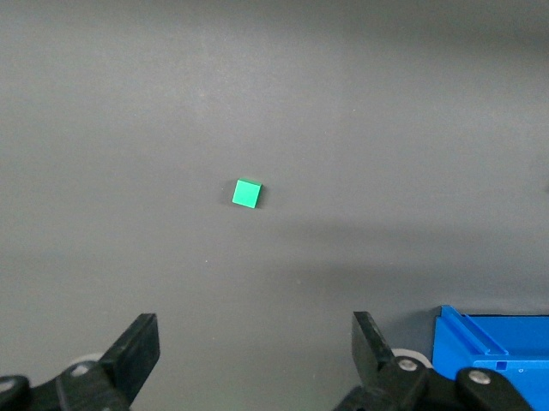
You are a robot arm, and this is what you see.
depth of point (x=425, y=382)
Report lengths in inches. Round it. 4 inches.
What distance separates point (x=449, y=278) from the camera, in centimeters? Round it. 56 centimeters.
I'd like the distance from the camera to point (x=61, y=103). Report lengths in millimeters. 511 millimeters.
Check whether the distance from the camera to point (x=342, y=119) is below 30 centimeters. No.
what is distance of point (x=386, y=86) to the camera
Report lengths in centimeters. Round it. 50 centimeters.
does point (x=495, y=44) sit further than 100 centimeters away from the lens No.
